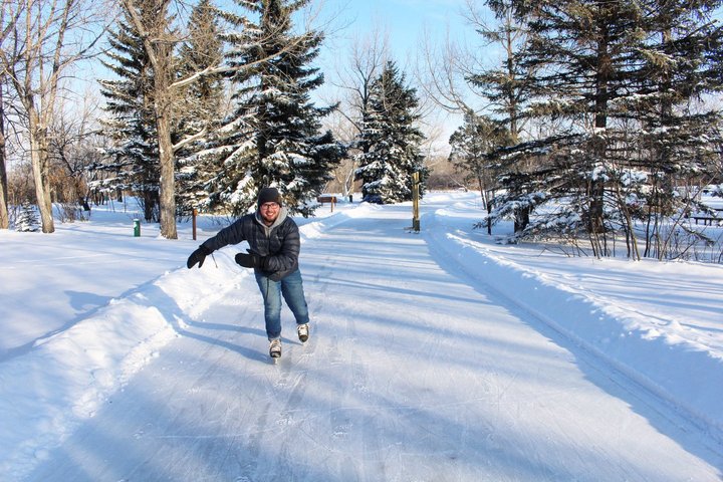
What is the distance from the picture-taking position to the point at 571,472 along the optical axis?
8.48ft

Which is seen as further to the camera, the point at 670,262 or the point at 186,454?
the point at 670,262

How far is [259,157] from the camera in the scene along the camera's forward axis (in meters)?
20.3

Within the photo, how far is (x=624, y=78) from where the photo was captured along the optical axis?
38.8ft

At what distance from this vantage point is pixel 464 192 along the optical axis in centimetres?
7419

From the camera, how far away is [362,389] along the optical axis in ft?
12.1

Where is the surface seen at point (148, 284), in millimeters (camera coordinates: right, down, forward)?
(-3263, 668, 6840)

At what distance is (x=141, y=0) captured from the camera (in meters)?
12.9

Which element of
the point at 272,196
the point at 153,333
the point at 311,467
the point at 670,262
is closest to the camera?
the point at 311,467

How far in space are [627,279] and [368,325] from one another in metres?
4.60

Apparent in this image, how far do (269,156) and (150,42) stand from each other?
766 cm

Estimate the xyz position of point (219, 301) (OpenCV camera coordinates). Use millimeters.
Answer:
(-2136, 913, 6727)

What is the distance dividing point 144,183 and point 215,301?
19.3 meters

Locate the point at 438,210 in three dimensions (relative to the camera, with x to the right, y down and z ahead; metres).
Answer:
(5.19, -2.07, 30.20)

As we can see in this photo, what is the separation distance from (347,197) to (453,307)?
44.1 metres

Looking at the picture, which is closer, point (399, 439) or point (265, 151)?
point (399, 439)

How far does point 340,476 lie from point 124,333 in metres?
3.26

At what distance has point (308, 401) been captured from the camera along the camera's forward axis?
11.5 ft

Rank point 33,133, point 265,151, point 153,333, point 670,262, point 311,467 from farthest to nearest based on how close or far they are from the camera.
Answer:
point 265,151
point 33,133
point 670,262
point 153,333
point 311,467

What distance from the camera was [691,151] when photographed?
11.6 metres

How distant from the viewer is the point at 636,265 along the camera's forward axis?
8.41 m

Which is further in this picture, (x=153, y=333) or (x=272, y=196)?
(x=153, y=333)

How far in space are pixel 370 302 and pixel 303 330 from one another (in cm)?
186
